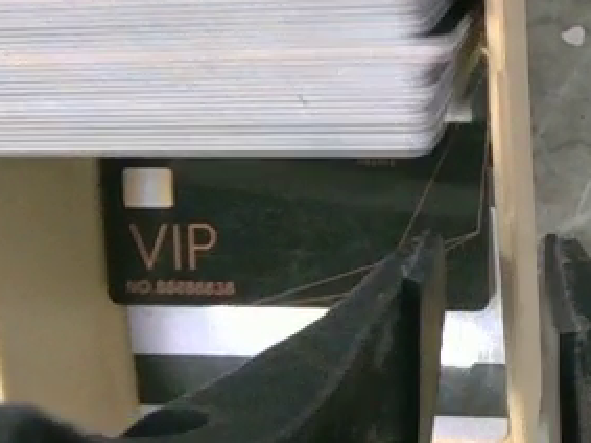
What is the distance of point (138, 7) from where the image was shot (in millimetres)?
146

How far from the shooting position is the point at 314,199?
198mm

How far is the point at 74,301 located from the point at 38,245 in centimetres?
1.6

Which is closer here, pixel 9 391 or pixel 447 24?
pixel 447 24

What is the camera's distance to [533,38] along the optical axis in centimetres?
18.2

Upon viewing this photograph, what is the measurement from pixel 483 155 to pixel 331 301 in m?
0.05

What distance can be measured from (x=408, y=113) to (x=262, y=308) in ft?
0.27

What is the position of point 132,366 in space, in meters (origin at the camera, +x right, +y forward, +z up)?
(-0.035, 0.225, -0.033)

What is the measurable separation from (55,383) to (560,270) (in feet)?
0.40

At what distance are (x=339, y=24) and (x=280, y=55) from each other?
0.035 ft

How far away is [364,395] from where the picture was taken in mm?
95

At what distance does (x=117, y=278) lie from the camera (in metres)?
0.22

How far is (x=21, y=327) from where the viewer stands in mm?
196

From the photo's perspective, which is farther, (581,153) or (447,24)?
(581,153)

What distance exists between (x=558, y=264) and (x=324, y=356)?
4.3 centimetres

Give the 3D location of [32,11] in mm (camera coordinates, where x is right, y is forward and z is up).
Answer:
(-39, 152, 33)

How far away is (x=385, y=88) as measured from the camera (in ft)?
0.45

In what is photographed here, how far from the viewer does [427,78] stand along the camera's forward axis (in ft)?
0.45

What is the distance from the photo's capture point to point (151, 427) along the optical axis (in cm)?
8.2

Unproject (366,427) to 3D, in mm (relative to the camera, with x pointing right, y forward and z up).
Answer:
(8, 96, -21)
